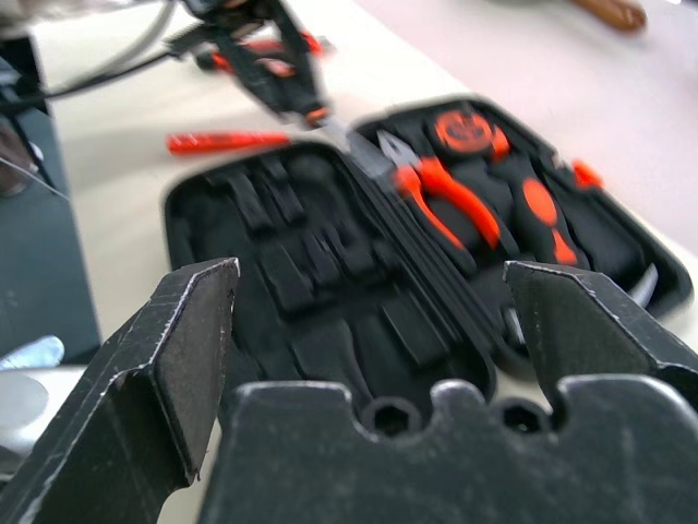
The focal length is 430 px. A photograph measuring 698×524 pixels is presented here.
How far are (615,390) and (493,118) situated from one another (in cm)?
35.8

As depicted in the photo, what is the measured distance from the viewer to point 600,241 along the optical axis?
0.933 ft

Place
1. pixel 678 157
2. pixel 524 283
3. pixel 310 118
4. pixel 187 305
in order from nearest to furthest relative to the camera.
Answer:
pixel 187 305 → pixel 524 283 → pixel 310 118 → pixel 678 157

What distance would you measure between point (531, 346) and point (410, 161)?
0.26 metres

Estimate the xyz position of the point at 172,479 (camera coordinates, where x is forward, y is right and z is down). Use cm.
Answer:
(6.7, -2.7, 3.5)

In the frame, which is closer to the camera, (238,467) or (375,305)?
(238,467)

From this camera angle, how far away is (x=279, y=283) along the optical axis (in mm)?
272

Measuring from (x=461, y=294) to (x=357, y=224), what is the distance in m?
0.09

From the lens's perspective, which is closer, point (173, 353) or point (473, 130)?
point (173, 353)

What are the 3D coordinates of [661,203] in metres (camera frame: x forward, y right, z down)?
(0.332, 0.244, -0.042)

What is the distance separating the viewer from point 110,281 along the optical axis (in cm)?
30.8

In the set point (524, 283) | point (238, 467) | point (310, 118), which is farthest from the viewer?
point (310, 118)

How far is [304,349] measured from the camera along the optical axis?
0.25 metres

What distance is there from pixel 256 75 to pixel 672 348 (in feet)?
0.95

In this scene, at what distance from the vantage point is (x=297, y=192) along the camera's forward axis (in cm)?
33.2

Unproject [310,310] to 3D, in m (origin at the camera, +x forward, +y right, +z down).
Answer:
(0.269, -0.021, 0.032)

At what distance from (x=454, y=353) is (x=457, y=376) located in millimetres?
13

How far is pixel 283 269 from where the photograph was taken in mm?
279

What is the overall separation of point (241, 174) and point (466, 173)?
0.562 ft

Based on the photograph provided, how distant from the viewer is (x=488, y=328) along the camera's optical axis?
0.805ft

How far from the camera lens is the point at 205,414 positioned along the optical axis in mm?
75

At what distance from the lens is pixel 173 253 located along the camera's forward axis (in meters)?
0.28

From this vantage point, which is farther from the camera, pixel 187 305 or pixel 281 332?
pixel 281 332
